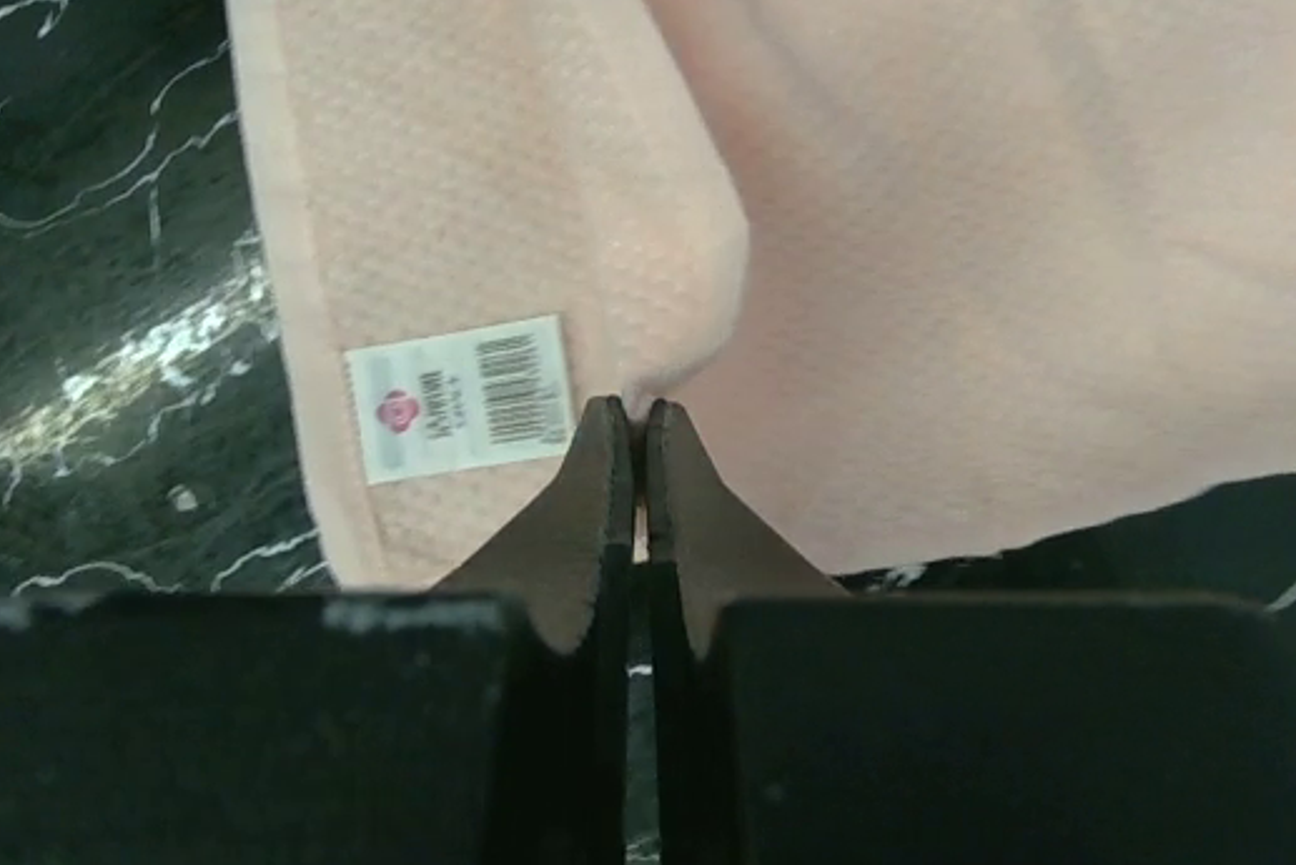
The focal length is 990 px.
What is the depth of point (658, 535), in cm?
9.4
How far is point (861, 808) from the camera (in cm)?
3.0
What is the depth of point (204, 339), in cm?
22.4
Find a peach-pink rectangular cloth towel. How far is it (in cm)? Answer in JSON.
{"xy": [928, 71], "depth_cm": 21.6}
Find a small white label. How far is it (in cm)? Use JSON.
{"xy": [467, 399], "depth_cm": 21.5}
